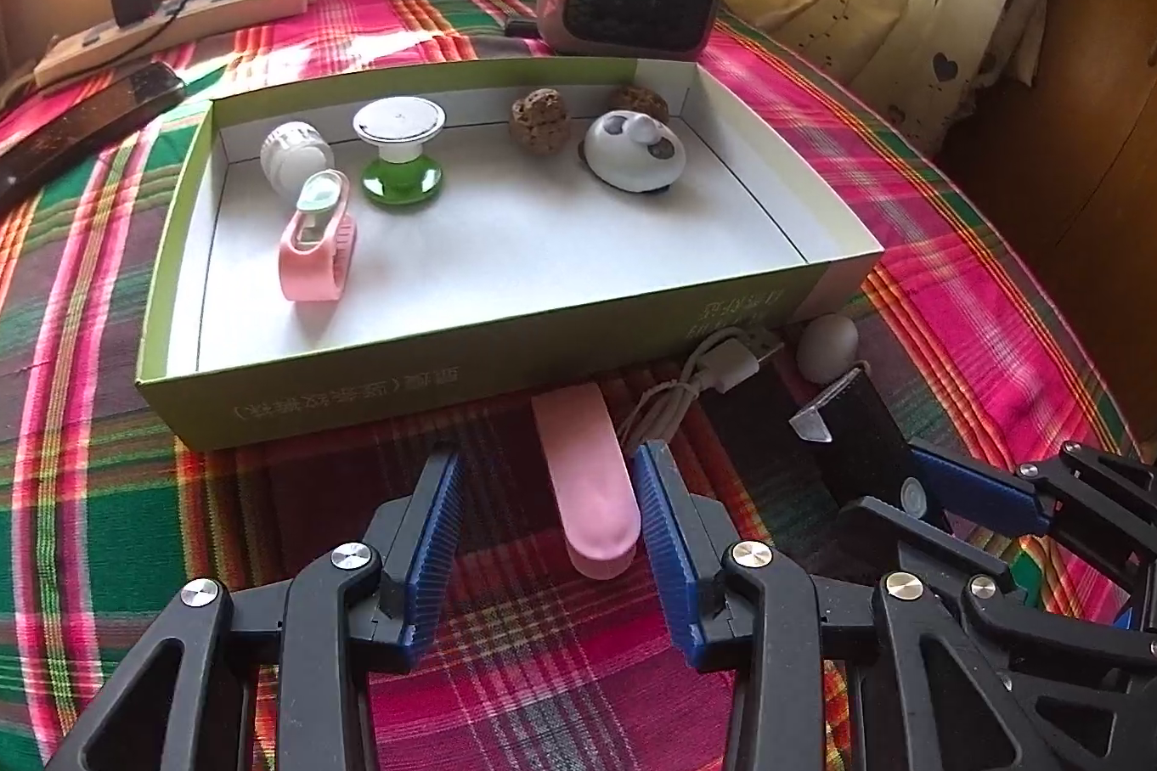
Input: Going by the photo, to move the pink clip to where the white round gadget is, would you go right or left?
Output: right
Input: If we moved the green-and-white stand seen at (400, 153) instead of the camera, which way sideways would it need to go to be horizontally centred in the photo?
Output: right
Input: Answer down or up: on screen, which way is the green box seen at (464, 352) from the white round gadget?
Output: down
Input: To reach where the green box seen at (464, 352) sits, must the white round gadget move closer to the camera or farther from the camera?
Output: closer
